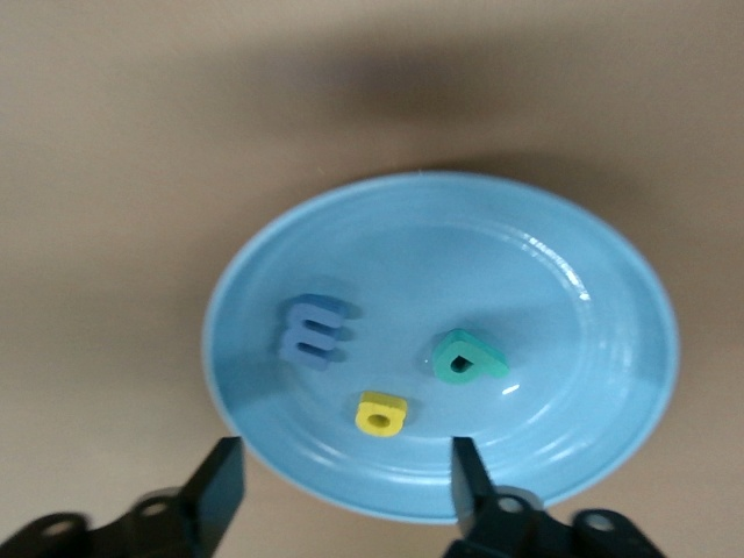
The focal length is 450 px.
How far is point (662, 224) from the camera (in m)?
0.173
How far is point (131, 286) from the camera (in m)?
0.209
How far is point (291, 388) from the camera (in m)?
0.224
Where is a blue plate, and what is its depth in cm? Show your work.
Pixel: (430, 255)
Endpoints: (209, 386), (669, 304)
Span in pixels = √((669 - 209)² + (386 - 304)²) = 467 px
Actual span ≈ 19.0 cm
Distance from the camera = focal length × actual span / span in pixels = 450 × 19.0 / 467 = 18.3 cm
